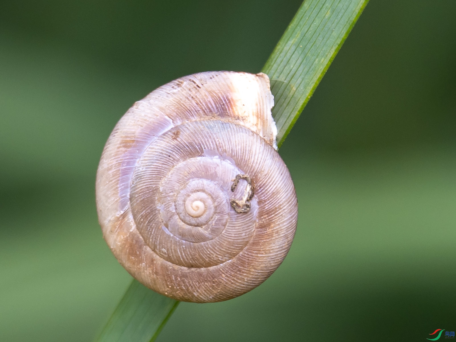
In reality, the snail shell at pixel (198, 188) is 1.0 cm wide.
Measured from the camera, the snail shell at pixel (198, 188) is 1.8 cm away.
